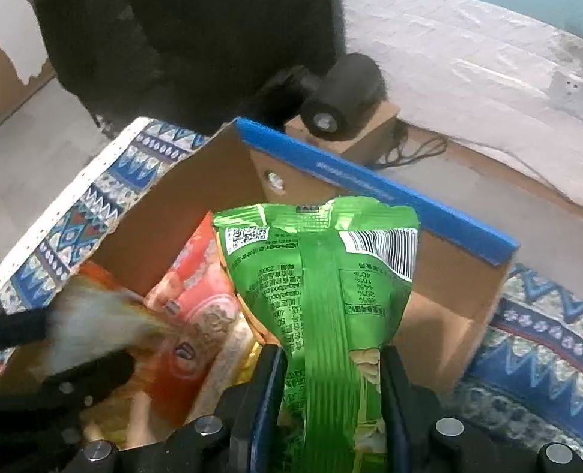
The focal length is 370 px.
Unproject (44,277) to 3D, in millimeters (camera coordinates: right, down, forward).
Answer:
(-304, 43, 379)

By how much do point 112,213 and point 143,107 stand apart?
12.42 inches

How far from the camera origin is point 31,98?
1776 mm

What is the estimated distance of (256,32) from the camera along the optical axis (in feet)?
2.086

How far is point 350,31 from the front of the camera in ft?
2.627

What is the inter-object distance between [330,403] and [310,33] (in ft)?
2.671

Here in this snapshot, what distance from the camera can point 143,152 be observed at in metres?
0.461

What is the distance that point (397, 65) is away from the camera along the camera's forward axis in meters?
0.791

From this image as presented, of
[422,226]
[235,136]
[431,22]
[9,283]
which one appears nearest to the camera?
[422,226]

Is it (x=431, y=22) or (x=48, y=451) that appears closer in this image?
(x=48, y=451)

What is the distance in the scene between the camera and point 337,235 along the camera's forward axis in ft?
0.412

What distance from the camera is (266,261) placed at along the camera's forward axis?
0.119 metres

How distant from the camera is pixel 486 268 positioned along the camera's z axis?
202mm

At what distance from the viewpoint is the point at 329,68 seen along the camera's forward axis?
2.782 feet

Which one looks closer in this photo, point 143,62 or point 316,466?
point 316,466

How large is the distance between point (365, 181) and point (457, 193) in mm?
664

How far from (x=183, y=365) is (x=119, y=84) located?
0.580m

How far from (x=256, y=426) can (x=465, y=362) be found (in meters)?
0.114

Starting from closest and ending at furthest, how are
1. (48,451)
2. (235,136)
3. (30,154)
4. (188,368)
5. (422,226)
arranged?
(48,451)
(422,226)
(188,368)
(235,136)
(30,154)

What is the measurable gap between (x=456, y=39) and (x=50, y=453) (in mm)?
848

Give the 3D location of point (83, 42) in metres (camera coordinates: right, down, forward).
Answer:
(-0.388, -0.359, 0.535)

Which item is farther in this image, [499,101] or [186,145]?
[499,101]

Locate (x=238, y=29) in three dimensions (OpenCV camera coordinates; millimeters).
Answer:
(-106, -381, 601)
